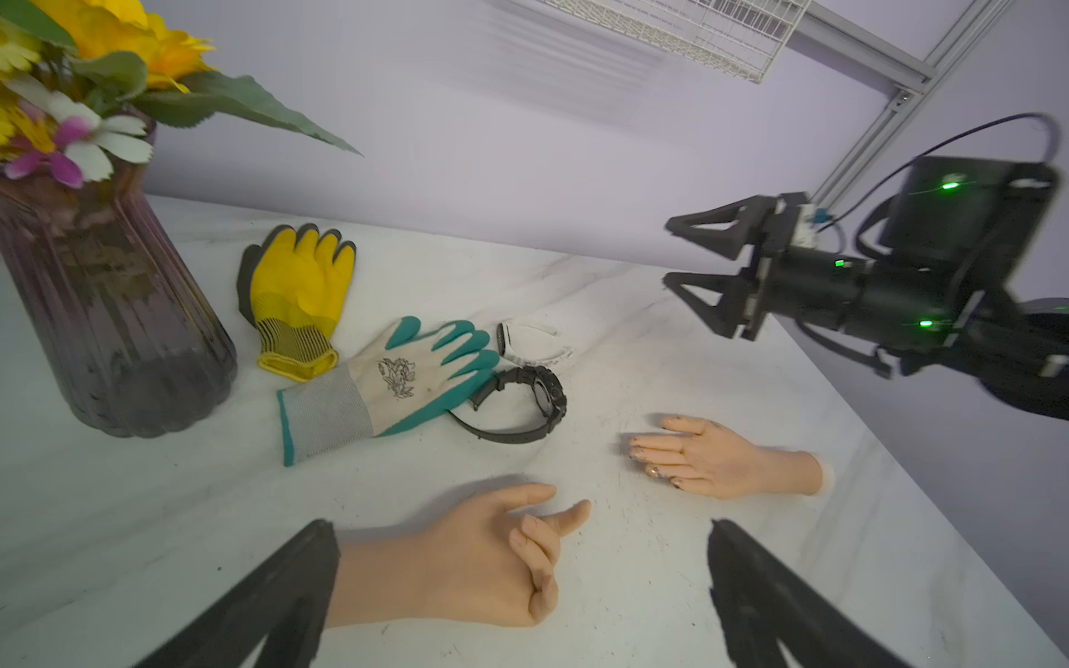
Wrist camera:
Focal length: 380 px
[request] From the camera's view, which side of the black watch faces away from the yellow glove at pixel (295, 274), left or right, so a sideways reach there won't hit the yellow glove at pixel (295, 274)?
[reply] right
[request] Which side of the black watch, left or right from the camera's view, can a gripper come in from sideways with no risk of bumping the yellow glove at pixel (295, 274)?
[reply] right
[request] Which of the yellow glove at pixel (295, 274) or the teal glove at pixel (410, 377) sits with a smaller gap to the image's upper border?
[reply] the yellow glove
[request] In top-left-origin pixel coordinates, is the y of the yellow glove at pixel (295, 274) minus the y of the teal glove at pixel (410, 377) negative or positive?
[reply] negative
